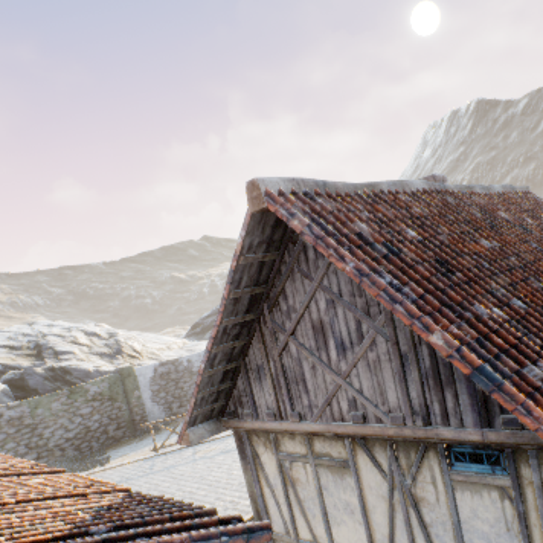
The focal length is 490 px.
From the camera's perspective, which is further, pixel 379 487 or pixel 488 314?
pixel 379 487

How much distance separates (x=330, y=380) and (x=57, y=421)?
18.7 m

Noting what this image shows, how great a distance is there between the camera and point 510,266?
5.95 meters

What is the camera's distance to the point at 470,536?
16.0ft

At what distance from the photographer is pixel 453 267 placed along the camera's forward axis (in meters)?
5.35

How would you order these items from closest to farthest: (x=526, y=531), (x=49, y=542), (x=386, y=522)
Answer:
(x=49, y=542), (x=526, y=531), (x=386, y=522)

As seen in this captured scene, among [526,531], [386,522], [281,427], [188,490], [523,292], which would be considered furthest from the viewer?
[188,490]

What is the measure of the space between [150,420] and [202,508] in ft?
67.4

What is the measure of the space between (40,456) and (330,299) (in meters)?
19.2

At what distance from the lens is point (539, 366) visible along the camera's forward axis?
13.1ft

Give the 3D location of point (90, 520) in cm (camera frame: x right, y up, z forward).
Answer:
(-140, -199, 392)

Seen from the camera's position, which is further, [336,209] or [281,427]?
[281,427]

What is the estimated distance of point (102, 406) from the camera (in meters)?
22.5

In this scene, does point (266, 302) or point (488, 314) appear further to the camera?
point (266, 302)

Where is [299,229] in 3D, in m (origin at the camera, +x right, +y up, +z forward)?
(0.32, 0.40, 5.00)

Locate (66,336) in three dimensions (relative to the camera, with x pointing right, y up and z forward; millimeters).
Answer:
(-12346, -4247, 32429)

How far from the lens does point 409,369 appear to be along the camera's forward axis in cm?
496

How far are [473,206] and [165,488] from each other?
1201 centimetres

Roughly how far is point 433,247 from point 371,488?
3171 millimetres

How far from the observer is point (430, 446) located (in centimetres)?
515

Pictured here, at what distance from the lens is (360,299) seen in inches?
211

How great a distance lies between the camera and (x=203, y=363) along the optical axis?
6.67m

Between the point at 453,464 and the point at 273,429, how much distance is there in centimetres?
267
